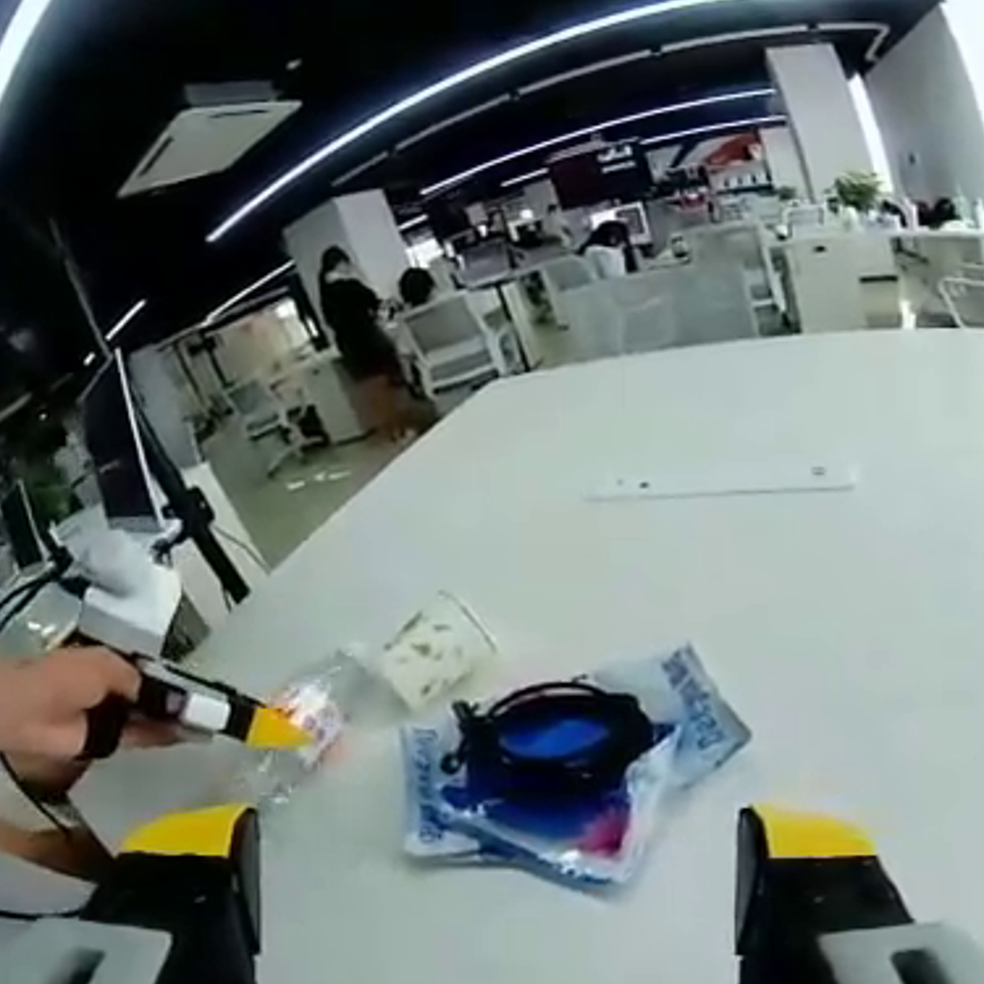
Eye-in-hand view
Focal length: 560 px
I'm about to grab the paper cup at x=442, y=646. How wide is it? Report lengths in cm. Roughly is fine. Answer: about 8 cm
